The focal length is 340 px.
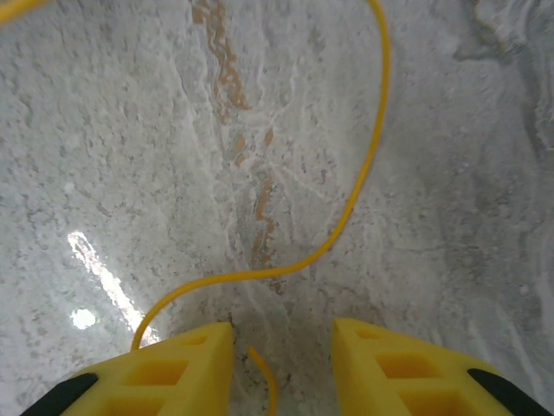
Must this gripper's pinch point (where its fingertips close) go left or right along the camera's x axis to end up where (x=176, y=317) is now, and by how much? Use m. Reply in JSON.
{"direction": "left", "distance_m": 0.030}

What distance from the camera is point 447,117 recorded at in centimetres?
10.2

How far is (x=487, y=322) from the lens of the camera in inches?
3.91

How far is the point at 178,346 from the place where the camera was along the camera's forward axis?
0.08m

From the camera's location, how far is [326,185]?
0.10 meters

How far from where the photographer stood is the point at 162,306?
0.316 feet

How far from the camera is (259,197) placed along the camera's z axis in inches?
3.89

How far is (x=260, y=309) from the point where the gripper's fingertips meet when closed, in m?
0.01

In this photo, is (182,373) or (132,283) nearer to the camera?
(182,373)

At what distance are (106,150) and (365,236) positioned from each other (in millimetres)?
80

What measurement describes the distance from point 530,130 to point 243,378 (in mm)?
113

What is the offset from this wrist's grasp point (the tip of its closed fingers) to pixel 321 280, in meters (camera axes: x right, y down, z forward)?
(0.012, -0.015, 0.005)

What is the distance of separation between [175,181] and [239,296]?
0.04m

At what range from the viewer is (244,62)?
0.10 m

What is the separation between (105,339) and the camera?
9.5 cm

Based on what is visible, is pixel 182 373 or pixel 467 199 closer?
pixel 182 373

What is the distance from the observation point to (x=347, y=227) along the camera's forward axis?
3.91 inches

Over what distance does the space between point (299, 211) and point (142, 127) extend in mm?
52

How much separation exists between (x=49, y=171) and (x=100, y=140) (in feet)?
0.06

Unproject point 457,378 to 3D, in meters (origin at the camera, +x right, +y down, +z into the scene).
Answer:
(0.032, 0.031, 0.060)

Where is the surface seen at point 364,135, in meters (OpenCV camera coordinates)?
(0.026, -0.022, 0.101)

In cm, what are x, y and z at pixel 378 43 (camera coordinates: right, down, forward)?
(3.1, -5.0, 10.2)

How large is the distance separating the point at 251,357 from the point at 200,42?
0.09 m
